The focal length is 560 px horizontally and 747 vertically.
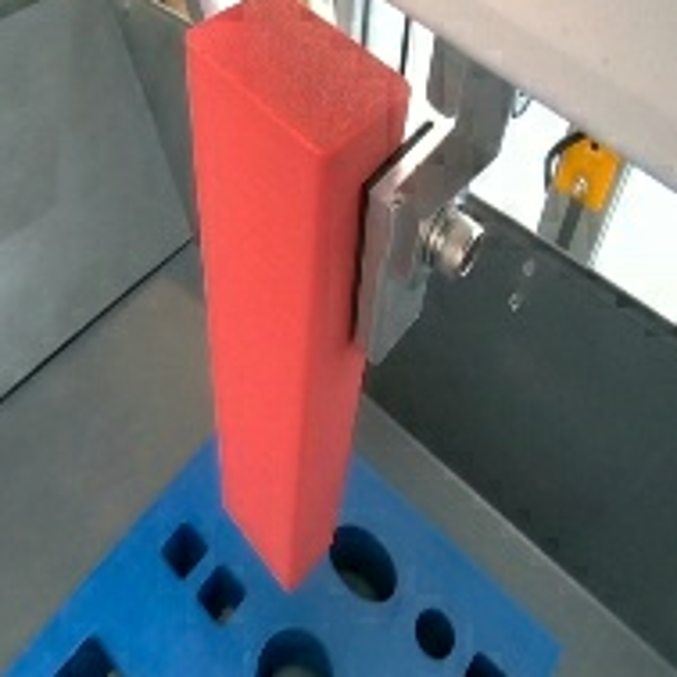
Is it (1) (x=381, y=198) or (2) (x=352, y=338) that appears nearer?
(1) (x=381, y=198)

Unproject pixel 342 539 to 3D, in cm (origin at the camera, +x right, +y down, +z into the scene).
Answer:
(0.2, 9.7, 35.8)

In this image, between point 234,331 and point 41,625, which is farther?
point 41,625

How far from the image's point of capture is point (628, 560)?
14.61 inches

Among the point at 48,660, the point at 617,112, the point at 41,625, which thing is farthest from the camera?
the point at 41,625

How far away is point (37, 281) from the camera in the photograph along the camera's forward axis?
45.9 centimetres

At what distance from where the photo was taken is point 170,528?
339 mm

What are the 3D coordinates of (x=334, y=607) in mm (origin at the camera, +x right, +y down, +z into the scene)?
(-2, 117, 322)

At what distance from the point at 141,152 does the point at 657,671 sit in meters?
0.514

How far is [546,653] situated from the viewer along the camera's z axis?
319 millimetres

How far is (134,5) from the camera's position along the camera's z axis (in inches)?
19.75

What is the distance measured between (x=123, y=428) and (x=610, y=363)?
34.7 centimetres

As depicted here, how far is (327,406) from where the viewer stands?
0.158 metres

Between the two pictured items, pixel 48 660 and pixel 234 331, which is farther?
pixel 48 660

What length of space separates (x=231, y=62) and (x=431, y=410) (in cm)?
34.4

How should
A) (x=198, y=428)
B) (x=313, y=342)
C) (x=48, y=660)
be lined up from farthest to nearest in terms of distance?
1. (x=198, y=428)
2. (x=48, y=660)
3. (x=313, y=342)

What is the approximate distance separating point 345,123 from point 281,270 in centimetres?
3.2

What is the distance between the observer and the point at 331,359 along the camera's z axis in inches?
5.72

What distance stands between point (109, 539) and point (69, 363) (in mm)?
137

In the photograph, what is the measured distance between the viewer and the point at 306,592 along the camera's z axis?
1.066 ft

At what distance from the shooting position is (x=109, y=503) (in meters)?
0.398

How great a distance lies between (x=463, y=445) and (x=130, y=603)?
9.72 inches

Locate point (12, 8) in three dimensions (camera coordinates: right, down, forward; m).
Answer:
(-0.290, -0.220, 0.478)
